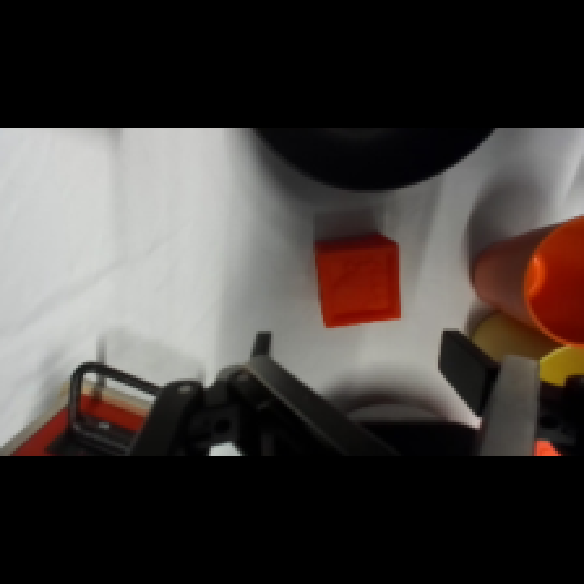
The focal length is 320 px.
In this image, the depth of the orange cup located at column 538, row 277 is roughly 265 millimetres.
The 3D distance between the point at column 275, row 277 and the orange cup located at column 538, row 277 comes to 222 millimetres.
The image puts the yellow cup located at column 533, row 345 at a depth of 219 millimetres.
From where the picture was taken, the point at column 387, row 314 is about 231 millimetres away.
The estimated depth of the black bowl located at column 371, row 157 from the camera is 231 millimetres.
